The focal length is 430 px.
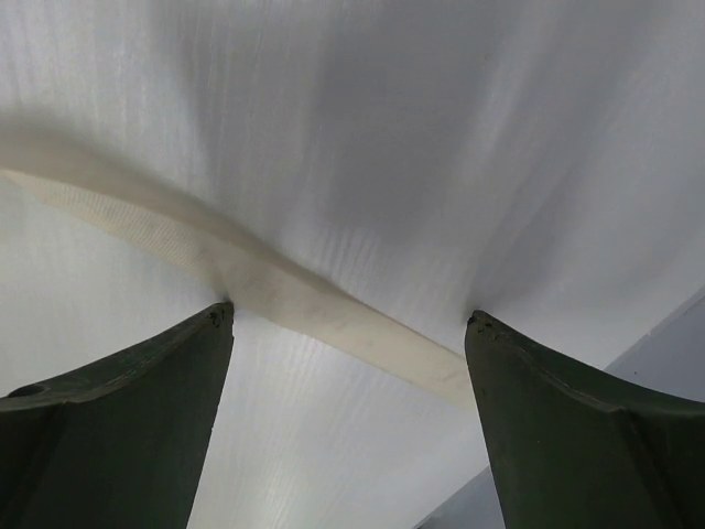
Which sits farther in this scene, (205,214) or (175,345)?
(205,214)

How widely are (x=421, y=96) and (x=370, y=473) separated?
0.699 ft

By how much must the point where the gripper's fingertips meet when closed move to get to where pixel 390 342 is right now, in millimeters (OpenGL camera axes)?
(17, -12, -14)

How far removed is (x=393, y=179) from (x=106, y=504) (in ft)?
0.31

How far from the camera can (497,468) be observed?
0.381 feet

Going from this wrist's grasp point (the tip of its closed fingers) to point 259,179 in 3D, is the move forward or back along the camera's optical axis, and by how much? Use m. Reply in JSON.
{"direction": "back", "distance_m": 0.032}

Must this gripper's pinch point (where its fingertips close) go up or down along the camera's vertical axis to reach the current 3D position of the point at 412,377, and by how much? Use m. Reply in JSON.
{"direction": "down", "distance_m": 0.029}

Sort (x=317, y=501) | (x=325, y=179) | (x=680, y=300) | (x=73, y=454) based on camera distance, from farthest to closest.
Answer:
(x=317, y=501) → (x=680, y=300) → (x=325, y=179) → (x=73, y=454)

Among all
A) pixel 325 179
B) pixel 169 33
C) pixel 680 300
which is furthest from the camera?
pixel 680 300

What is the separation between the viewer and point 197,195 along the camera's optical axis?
0.12 metres

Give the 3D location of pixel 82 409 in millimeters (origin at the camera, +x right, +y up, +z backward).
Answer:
(-43, -23, -68)

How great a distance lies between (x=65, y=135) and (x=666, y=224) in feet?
0.55

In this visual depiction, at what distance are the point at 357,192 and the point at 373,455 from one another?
0.16 meters

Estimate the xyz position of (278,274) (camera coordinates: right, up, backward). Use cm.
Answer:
(-2.5, -0.4, -14.1)

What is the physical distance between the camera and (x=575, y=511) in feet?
0.25

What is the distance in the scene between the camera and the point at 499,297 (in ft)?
0.48

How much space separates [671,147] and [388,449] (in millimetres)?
181

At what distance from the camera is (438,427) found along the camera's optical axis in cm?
20.7

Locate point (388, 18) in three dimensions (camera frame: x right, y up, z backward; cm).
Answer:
(0.7, 5.2, -9.1)

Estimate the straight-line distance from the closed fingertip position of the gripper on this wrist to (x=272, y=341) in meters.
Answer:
0.03

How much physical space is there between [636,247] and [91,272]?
17.4 centimetres

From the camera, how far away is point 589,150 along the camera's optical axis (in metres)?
0.11

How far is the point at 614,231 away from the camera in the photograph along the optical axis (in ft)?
0.42

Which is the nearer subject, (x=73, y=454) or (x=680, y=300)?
(x=73, y=454)

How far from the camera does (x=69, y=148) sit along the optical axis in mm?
111

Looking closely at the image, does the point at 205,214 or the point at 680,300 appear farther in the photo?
the point at 680,300

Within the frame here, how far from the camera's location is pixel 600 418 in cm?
6.7
